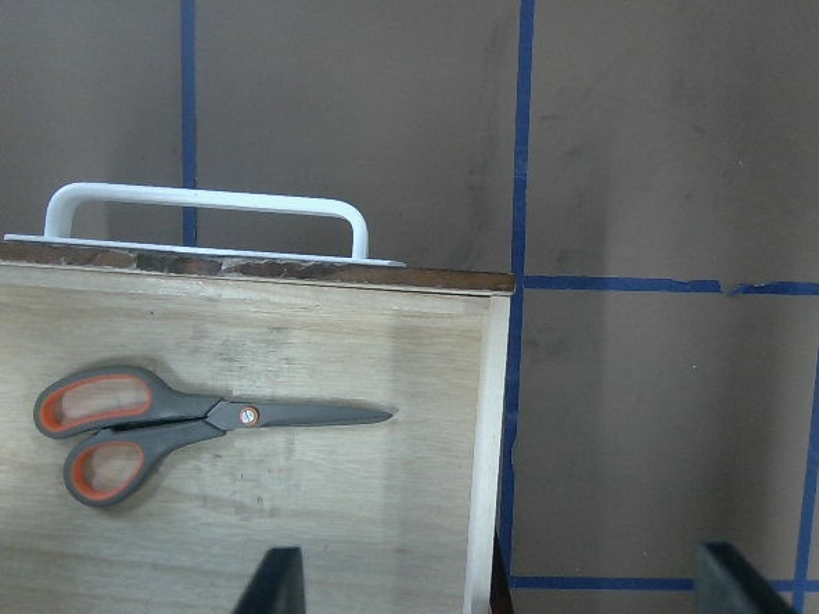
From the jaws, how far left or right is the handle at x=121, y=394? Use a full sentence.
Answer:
The TCP must translate sideways to align with the handle at x=121, y=394, by 7.8 in to the left.
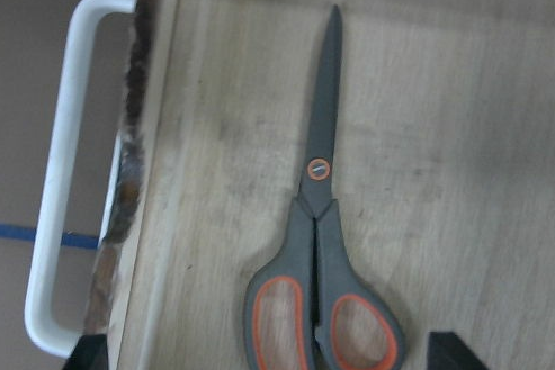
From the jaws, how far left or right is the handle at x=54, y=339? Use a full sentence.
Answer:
The TCP must translate sideways to align with the handle at x=54, y=339, by 3.5 in to the left.
